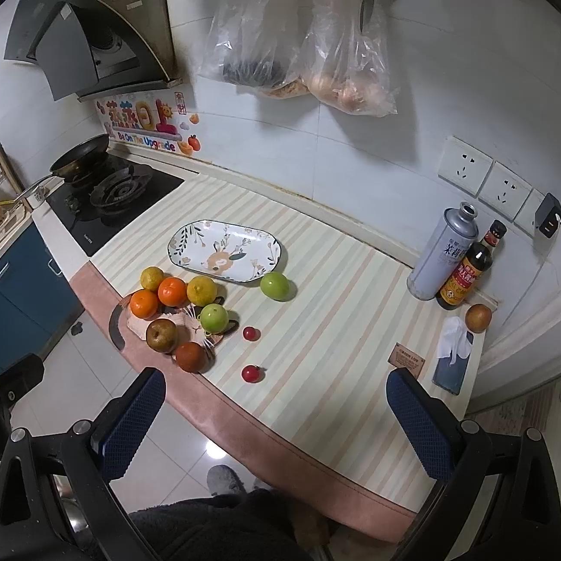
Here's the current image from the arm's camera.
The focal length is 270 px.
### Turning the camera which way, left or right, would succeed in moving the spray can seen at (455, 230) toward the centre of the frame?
right

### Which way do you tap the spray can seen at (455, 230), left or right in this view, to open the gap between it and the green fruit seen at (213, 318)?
right

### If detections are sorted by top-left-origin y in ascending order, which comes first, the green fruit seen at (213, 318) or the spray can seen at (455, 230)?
the spray can

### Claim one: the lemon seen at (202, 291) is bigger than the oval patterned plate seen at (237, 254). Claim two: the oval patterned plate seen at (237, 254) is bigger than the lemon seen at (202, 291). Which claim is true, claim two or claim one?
claim two

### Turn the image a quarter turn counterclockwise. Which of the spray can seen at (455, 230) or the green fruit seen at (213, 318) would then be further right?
the green fruit

